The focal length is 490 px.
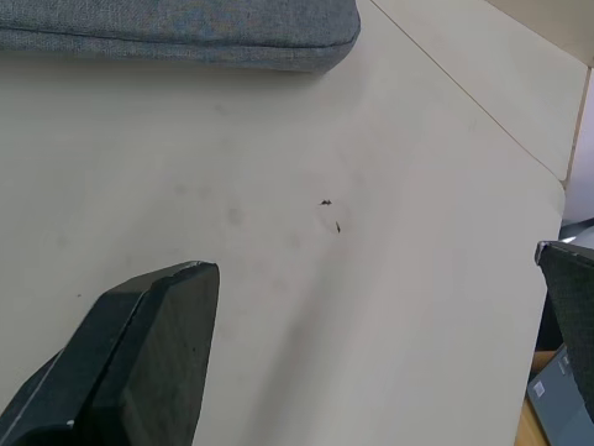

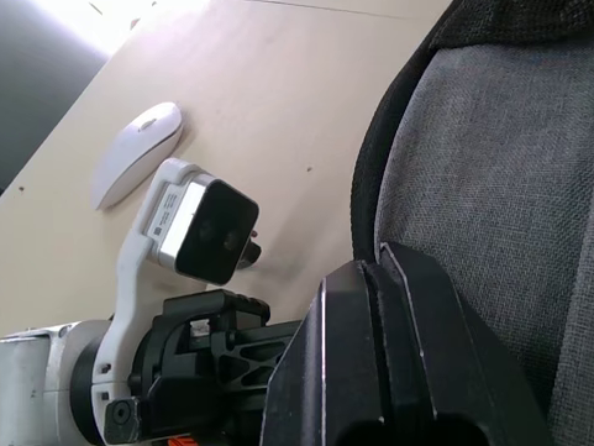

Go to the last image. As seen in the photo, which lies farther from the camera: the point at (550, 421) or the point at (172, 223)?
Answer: That would be the point at (172, 223).
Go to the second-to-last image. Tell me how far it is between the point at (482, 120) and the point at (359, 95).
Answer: It's about 96 millimetres.
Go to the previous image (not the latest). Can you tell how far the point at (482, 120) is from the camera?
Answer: I'd estimate 288 millimetres.
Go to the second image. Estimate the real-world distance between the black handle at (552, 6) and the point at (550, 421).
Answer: Somewhere around 99 millimetres.
